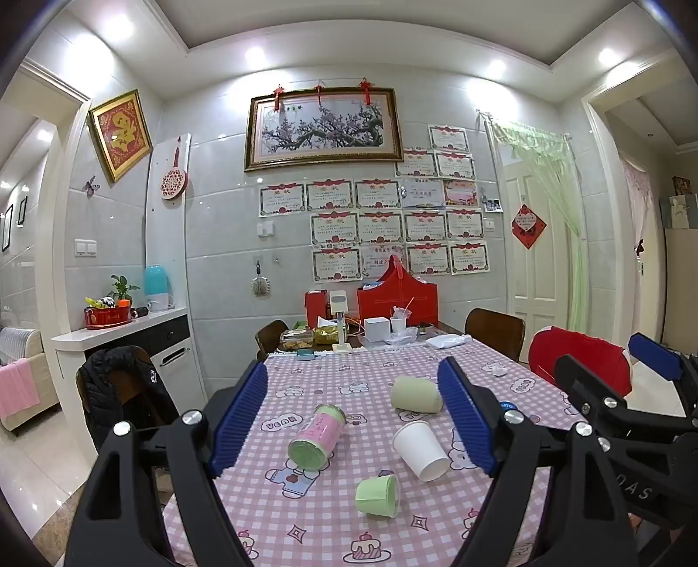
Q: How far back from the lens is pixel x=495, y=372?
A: About 66.4 cm.
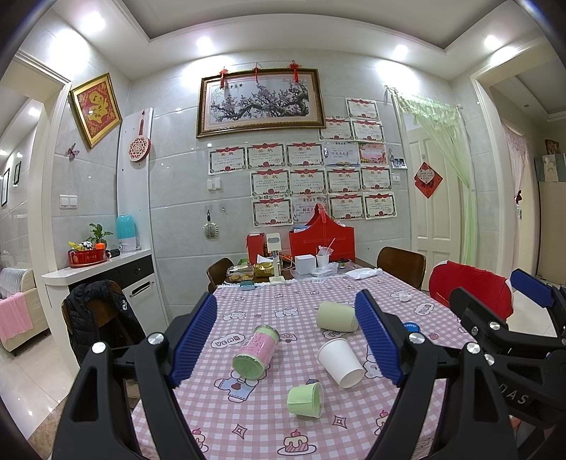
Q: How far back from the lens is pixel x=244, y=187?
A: About 149.9 cm.
